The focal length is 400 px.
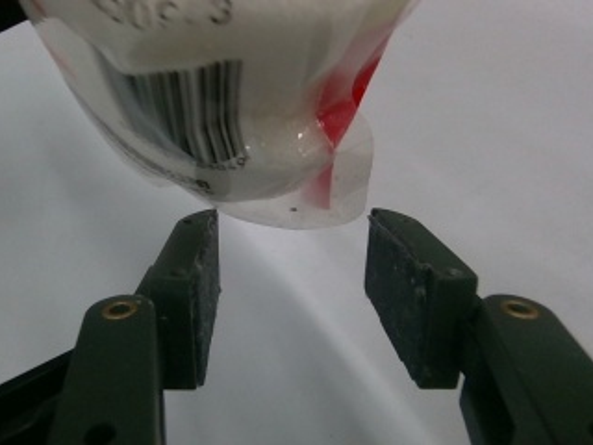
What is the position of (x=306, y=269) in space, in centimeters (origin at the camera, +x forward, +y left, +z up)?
(17.2, -0.4, -2.0)

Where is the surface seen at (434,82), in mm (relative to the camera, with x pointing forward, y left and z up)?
(223, -74, 75)

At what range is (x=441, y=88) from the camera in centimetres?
22.0

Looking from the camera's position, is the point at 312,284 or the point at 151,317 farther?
the point at 312,284

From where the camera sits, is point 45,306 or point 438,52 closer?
point 45,306

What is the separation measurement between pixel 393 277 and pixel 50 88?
0.288 metres

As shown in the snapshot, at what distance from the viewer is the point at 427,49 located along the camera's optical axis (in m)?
0.239

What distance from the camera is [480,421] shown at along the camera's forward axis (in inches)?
2.64

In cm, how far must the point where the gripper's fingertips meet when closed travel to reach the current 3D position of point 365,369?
6.3

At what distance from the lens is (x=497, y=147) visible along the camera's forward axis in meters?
0.194

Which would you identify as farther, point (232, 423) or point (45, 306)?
point (45, 306)

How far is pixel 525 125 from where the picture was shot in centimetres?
19.9

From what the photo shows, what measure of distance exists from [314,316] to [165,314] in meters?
0.098

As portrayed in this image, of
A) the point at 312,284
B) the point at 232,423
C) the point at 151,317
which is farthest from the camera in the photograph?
the point at 312,284

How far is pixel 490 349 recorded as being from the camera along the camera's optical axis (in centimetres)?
6.6

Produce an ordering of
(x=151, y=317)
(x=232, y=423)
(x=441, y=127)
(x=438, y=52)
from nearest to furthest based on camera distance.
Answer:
(x=151, y=317) < (x=232, y=423) < (x=441, y=127) < (x=438, y=52)

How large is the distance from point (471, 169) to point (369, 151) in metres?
0.046

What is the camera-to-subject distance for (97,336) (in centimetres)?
5.9

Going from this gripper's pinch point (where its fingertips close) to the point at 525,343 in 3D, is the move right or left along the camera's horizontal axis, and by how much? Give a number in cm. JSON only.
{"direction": "right", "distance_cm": 3.5}

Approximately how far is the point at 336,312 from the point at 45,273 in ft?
0.467

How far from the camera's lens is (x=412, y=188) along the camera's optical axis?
18.8cm

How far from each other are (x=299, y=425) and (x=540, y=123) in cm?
17.3

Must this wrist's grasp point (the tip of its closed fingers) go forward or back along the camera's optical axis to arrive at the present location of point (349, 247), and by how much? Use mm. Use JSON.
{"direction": "forward", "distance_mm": 62}

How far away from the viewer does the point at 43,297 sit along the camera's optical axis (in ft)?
0.594

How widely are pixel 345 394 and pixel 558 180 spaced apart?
0.128m

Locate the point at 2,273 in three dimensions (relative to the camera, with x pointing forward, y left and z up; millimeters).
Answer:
(192, 149, -26)

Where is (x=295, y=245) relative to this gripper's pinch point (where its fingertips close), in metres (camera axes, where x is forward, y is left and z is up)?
(0.066, 0.000, -0.004)
